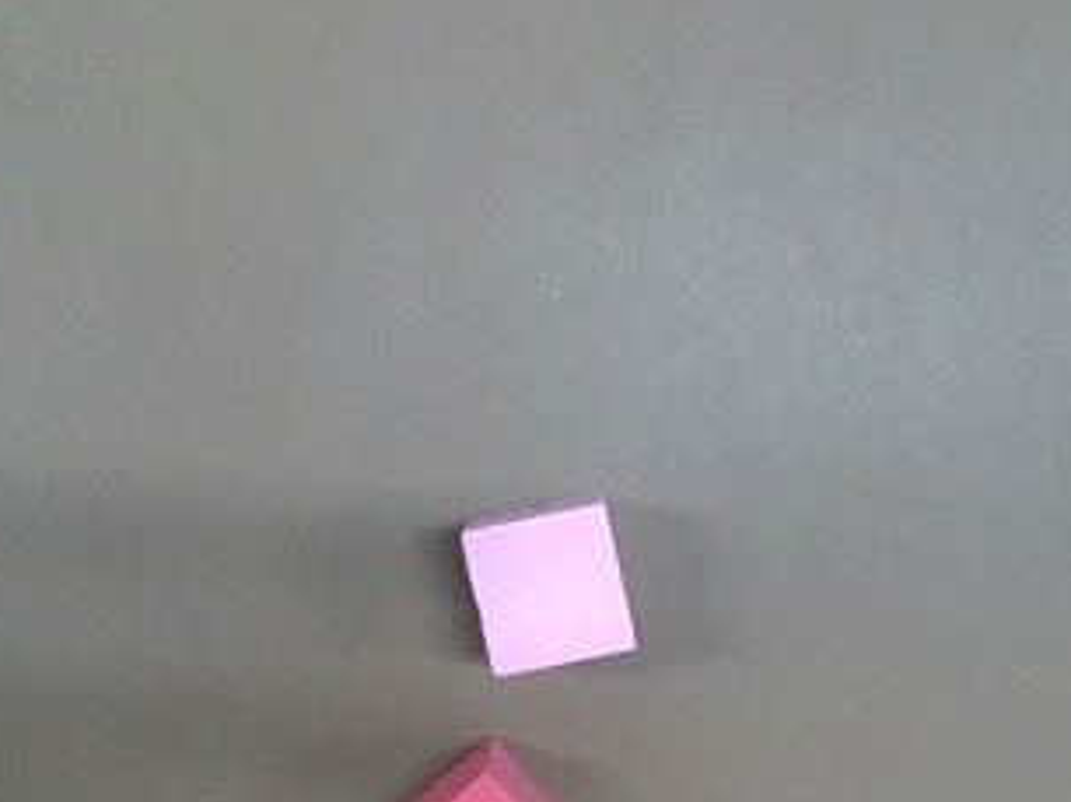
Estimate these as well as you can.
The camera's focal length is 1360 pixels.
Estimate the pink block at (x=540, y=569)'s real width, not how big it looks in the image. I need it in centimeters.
5.9 cm or so.
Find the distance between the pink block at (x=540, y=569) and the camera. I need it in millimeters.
Depth: 545 mm.
